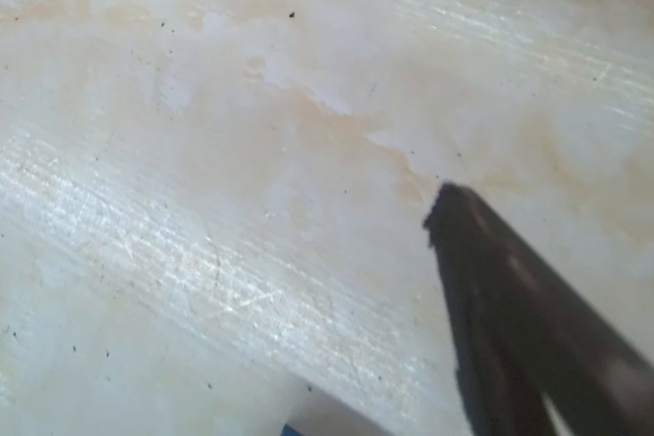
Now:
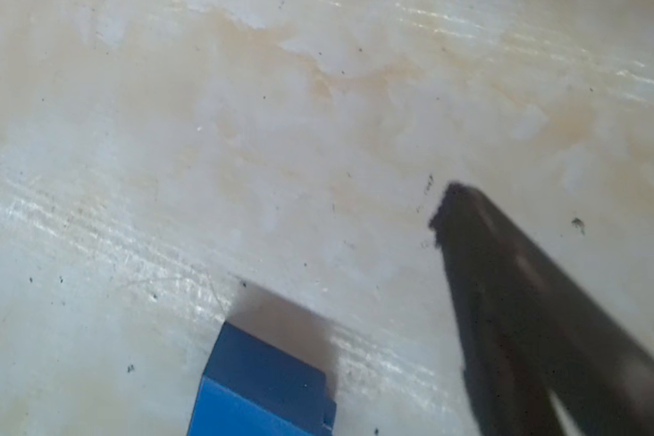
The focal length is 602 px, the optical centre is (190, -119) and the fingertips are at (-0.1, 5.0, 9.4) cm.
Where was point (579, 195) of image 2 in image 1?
out of view
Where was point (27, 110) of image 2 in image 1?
[79, 168]
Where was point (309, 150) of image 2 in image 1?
[391, 255]
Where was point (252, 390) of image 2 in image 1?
out of view
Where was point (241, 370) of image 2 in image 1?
out of view
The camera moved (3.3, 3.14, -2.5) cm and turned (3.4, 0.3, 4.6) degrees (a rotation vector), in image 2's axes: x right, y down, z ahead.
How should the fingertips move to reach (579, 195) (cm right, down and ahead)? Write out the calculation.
Match in image 1: out of view, so can't triangulate
Estimated depth ≈ 19.6 cm
Right of the camera ≈ 12.7 cm
Down from the camera ≈ 9.6 cm
From the fingertips = (right, down, depth) − fingertips = (12.7, 9.6, 19.6) − (-0.1, 5.0, 9.4) = (12.8, 4.6, 10.2) cm
Is that point where the fingertips would close? no
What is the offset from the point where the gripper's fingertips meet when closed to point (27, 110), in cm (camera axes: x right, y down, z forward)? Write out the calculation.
Match in image 1: (79, 168)
Lens distortion: small
Without the rotation = (79, 168) rotated by (-3.4, -0.3, -4.6) degrees = (98, 222)
Disparity in y = 222 − 110 = 112 px
Pixels from centre = 222 − (-119) = 341 px
Depth = (focal length × move down − pixels from centre × move ahead) ÷ disparity = (602 × 3.14 − 341 × (-2.5)) ÷ 112 = (1890.28 − (-852.5)) ÷ 112 = 2742.78 ÷ 112 = 24.5 cm
Right of the camera ≈ -6.7 cm
Down from the camera ≈ 8.8 cm
From the fingertips = (right, down, depth) − fingertips = (-6.7, 8.8, 24.5) − (-0.1, 5.0, 9.4) = (-6.6, 3.8, 15.1) cm
Is that point where the fingertips would close? no
